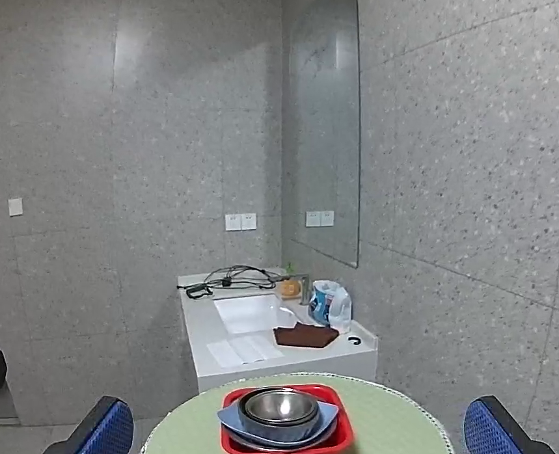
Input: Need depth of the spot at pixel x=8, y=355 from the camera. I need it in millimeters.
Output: Roughly 1893 millimeters
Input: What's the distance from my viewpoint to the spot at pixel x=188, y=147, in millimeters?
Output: Roughly 2127 millimeters
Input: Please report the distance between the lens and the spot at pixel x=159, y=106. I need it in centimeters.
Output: Roughly 205.4 centimeters
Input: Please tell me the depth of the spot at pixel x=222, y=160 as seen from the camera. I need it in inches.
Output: Roughly 86.1 inches
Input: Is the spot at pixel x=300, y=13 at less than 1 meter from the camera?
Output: Nope
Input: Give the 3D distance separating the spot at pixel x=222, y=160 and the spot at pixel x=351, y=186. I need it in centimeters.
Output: Roughly 96.4 centimeters
